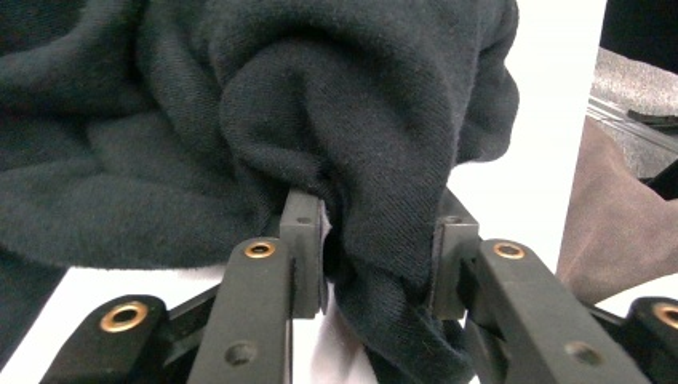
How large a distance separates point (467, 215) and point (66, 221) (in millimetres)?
105

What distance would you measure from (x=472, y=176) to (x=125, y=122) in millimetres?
133

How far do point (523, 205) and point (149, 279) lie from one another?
0.138 meters

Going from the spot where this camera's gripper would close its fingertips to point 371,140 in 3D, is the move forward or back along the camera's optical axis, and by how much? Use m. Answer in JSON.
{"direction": "back", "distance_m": 0.032}

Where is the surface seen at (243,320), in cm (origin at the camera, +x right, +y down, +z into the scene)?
(-1.5, 2.1, 5.6)

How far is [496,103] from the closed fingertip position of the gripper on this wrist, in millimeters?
75

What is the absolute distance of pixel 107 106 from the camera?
0.390ft

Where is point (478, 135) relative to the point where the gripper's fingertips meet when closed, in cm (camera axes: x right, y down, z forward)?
(4.9, -2.6, 3.3)

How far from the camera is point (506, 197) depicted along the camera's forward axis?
0.140m

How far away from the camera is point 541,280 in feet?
0.206

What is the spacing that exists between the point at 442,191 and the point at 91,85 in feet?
0.372

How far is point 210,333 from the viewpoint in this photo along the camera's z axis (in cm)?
5.3

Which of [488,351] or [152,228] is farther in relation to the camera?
[152,228]

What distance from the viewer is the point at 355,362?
116 millimetres

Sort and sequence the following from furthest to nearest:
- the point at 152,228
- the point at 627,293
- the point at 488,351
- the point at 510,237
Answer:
the point at 627,293
the point at 510,237
the point at 152,228
the point at 488,351

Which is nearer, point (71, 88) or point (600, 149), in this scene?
point (71, 88)

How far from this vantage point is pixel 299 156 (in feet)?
0.292

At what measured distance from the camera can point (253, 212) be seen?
10.1 cm

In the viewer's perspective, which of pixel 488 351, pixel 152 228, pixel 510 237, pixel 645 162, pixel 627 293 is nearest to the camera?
pixel 488 351

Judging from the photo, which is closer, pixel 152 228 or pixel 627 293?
pixel 152 228

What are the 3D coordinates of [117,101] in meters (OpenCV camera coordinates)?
(-0.077, -0.032, 0.120)

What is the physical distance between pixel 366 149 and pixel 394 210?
15mm

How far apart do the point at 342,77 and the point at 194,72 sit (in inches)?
1.94

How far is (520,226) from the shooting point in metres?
0.135

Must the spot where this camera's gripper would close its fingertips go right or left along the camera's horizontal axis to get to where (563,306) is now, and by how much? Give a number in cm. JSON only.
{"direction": "right", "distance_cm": 2.7}

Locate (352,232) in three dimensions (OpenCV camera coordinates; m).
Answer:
(0.003, 0.009, 0.081)

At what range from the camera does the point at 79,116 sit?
0.120 meters
